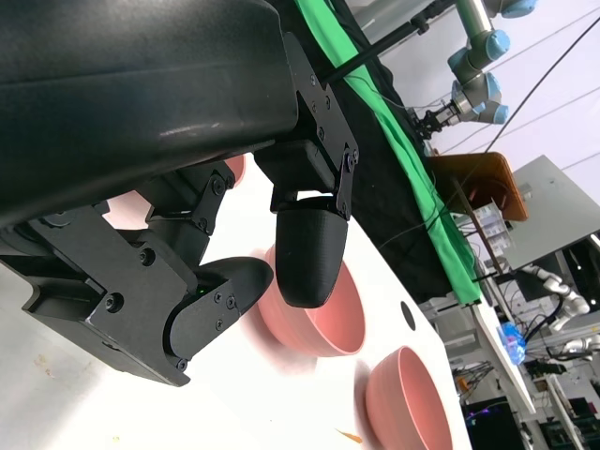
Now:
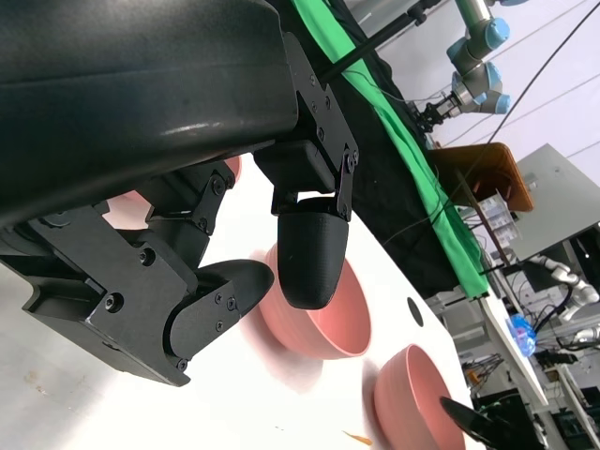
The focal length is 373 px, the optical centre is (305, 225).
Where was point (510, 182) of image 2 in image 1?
[505, 191]
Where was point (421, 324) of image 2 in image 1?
[413, 328]
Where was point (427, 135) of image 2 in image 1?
[426, 142]
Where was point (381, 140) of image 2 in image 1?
[380, 145]
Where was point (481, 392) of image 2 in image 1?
[470, 399]
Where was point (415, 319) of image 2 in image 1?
[408, 322]
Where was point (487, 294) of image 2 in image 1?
[479, 302]
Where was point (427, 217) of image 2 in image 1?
[423, 222]
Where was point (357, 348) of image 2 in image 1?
[352, 347]
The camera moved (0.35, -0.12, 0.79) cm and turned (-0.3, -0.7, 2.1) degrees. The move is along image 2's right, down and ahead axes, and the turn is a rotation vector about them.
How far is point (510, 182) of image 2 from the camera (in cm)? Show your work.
Same point in image 1: (505, 191)
Lens distortion: small
With the camera's turn undone = (505, 191) rotated by (0.3, 0.7, -2.1) degrees = (510, 181)
Shift in y = 181 - 182 = -1 px, too small to triangulate
Depth ≈ 107.8 cm
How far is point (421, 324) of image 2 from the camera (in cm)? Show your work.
Same point in image 1: (413, 328)
Lens distortion: small
With the camera's turn undone = (413, 328) rotated by (0.3, 0.7, -2.1) degrees = (421, 322)
Shift in y = 322 - 324 = -2 px, too small to triangulate
Depth ≈ 65.8 cm
